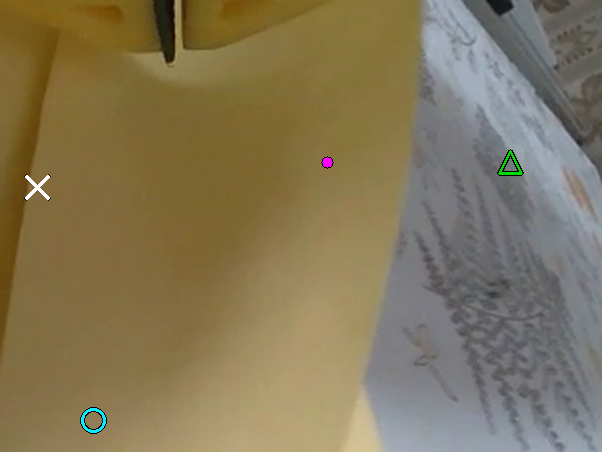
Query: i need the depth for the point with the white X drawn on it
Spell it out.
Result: seventy-seven millimetres
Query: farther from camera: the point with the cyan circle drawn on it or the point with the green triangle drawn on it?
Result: the point with the green triangle drawn on it
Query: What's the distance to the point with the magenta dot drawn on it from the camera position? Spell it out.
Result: one hundred fifteen millimetres
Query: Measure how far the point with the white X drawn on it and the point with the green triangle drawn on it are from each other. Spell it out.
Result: two hundred eighty-two millimetres
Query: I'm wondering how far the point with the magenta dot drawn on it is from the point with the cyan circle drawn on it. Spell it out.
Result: fifty-nine millimetres
